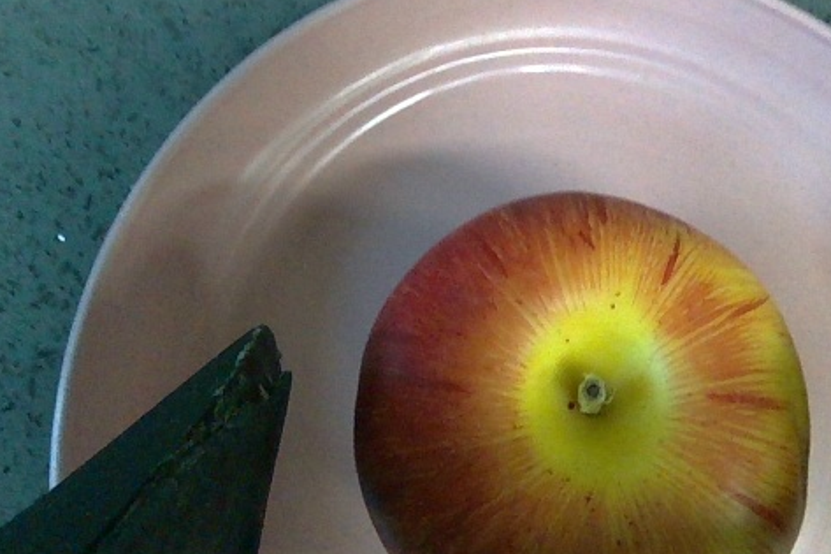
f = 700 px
Operator: For the plate at pixel [469, 85], what's the left/right correction for the gripper? Use a full sentence.
Robot: The lateral move that lines the hand up with the plate at pixel [469, 85] is 16 millimetres to the left.
Operator: Fingertips to the apple at pixel [582, 401]: how far? Use a full sentence.
Robot: The gap between the jaw tips and the apple at pixel [582, 401] is about 11 millimetres.
Operator: Give the along-axis distance from the fingertip plane to the plate at pixel [469, 85]. Use a full sentence.
Robot: In the pointing direction, the distance still to close between the jaws and the plate at pixel [469, 85] is 92 millimetres.
